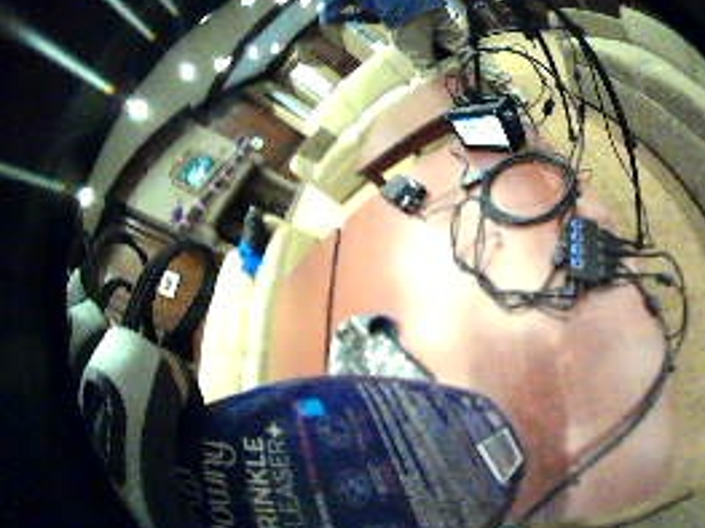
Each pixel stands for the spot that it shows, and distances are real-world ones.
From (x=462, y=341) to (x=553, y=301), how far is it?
0.132 meters

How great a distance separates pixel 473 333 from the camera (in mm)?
246

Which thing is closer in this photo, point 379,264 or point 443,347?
point 443,347

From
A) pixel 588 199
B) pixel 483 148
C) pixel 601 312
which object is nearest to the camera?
pixel 601 312

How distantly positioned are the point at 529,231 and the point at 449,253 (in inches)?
5.28

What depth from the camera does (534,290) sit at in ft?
0.658

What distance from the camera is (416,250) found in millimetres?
390

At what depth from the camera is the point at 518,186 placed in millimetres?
276

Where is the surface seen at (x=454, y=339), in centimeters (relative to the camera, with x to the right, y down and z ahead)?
(13.6, 10.2, 26.4)

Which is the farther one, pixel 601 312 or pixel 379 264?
pixel 379 264

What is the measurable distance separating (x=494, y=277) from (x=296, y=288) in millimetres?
650

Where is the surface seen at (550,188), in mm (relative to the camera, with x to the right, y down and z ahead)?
(289, -130, 227)

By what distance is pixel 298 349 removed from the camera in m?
0.585

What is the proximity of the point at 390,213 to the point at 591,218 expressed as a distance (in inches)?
16.29

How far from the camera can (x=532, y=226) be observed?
235mm

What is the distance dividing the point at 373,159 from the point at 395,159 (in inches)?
3.10

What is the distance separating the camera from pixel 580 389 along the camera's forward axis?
0.357 ft

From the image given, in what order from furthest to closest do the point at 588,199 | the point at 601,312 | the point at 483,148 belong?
the point at 483,148, the point at 588,199, the point at 601,312

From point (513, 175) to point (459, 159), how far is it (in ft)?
0.504

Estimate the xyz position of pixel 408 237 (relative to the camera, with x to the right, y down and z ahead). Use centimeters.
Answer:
(10.9, -5.4, 42.2)

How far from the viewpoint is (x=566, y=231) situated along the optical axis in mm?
180

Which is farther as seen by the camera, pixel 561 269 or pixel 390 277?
pixel 390 277

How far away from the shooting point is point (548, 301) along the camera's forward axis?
17.8 cm
